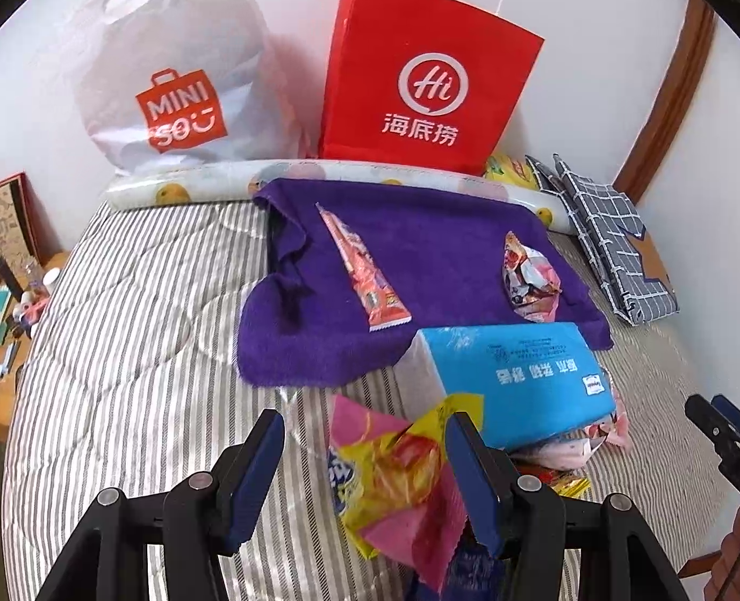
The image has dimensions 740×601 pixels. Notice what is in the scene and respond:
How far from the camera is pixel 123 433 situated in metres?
0.165

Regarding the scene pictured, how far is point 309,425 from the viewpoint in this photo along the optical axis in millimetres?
204

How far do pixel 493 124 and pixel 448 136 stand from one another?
6.5cm

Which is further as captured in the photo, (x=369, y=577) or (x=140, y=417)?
(x=140, y=417)

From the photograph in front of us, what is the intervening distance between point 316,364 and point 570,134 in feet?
2.162

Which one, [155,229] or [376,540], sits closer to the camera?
[376,540]

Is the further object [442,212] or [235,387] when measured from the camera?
[442,212]

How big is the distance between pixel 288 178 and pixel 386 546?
33.5 centimetres

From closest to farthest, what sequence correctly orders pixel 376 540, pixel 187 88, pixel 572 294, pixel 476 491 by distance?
pixel 476 491 → pixel 376 540 → pixel 187 88 → pixel 572 294

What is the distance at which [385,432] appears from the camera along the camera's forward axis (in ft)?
0.527

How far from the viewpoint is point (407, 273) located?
316 millimetres

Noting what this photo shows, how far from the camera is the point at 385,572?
0.146m

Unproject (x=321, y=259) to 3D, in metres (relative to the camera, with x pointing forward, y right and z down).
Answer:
(0.303, -0.045, -0.038)

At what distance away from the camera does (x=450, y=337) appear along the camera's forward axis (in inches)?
7.97

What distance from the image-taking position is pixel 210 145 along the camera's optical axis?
0.996 feet

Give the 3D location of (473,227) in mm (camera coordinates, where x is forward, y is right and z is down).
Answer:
(397, 130, -94)

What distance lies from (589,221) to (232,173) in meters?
0.481

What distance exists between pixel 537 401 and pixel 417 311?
0.133m

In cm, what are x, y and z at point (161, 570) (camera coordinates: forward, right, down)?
(11.4, -12.3, 15.4)

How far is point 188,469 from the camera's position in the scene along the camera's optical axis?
0.165 meters

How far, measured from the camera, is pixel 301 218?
1.098 ft

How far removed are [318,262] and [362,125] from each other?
19.7 cm

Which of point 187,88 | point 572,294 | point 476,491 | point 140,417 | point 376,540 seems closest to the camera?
point 476,491
